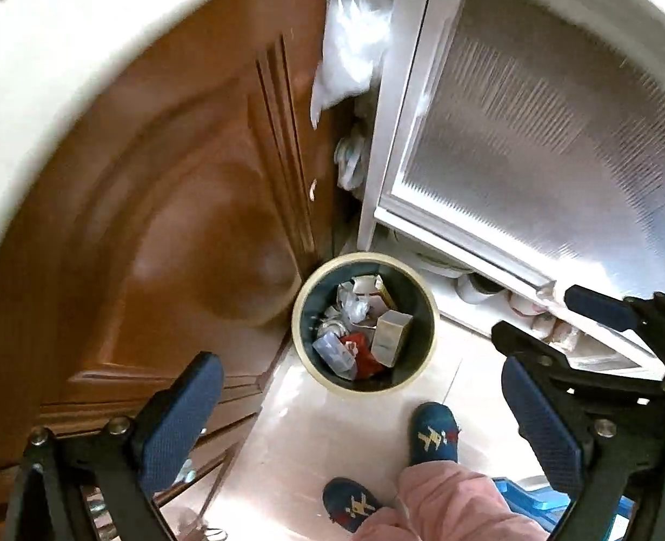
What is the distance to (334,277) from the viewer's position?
1.921ft

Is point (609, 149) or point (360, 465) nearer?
point (609, 149)

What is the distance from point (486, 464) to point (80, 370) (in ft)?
2.84

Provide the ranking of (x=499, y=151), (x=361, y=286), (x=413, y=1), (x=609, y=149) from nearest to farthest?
(x=413, y=1) < (x=609, y=149) < (x=499, y=151) < (x=361, y=286)

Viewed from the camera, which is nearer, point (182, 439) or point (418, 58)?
point (182, 439)

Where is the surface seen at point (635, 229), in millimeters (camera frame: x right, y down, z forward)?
(309, -39, 236)

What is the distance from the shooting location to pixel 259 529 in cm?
62.0

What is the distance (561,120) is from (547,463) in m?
0.25

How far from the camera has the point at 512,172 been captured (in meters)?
0.28

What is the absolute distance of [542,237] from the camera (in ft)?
1.08

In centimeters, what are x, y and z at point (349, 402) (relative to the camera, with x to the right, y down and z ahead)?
(3.5, 29.9, 71.7)

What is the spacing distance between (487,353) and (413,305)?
0.29 meters

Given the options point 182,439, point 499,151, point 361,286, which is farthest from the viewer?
point 361,286

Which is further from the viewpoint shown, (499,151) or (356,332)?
(356,332)

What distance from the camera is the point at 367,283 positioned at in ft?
2.14

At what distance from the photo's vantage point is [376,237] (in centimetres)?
57.4

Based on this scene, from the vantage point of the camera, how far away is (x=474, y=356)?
0.75 meters

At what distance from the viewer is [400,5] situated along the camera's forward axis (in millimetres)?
157

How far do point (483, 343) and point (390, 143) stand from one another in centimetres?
63.5

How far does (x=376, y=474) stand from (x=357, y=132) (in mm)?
702

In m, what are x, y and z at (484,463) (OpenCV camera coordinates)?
(0.367, 0.489, 0.671)

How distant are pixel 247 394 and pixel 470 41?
1.709 feet

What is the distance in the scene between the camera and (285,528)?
622mm
